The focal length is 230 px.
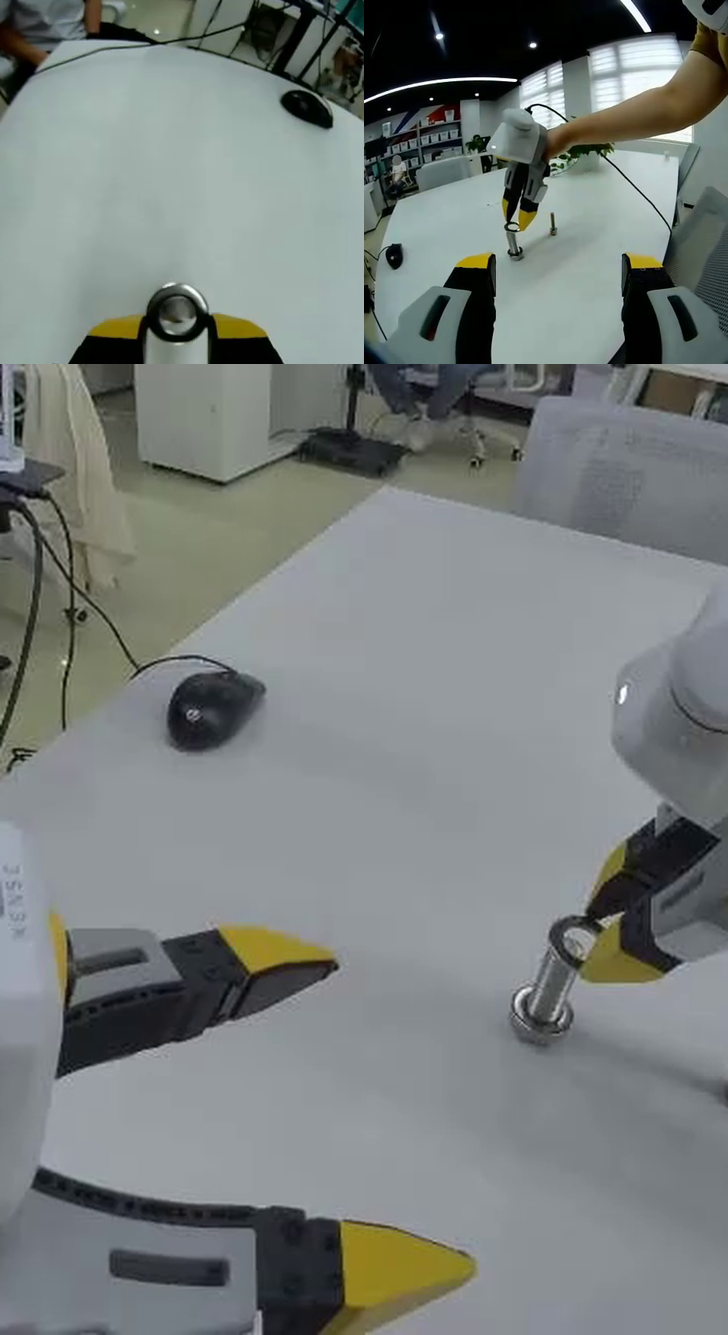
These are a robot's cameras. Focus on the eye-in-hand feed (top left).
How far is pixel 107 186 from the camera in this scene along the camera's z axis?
0.741ft

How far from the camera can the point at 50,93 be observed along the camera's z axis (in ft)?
0.917

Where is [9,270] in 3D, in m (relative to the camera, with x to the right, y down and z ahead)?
(-0.170, 0.080, 0.166)

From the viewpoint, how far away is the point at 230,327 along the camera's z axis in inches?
3.25

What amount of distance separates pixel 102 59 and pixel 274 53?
82.69 inches

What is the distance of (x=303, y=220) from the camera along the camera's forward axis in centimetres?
25.1

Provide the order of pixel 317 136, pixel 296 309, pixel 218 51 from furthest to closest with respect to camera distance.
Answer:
pixel 218 51 → pixel 317 136 → pixel 296 309

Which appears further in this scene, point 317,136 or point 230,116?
point 317,136

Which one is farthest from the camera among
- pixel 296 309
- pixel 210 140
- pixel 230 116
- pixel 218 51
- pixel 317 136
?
pixel 218 51

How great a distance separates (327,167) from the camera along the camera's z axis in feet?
1.002

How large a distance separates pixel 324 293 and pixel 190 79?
348mm

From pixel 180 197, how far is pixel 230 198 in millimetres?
55

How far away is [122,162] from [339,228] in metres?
0.292

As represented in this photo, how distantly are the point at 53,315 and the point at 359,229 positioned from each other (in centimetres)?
40.6

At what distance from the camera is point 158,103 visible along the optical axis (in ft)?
0.965

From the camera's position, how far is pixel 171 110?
29.1 cm

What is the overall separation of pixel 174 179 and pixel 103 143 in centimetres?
9.2

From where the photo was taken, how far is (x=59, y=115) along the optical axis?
0.261 meters

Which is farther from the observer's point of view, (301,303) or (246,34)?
(246,34)

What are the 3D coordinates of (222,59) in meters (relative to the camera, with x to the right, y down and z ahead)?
(0.077, -0.232, 0.382)

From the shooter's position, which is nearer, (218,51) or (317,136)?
(317,136)

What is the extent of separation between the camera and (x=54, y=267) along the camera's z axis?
0.586 ft

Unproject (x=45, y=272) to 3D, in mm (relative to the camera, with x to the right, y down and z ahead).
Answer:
(-128, 81, 174)
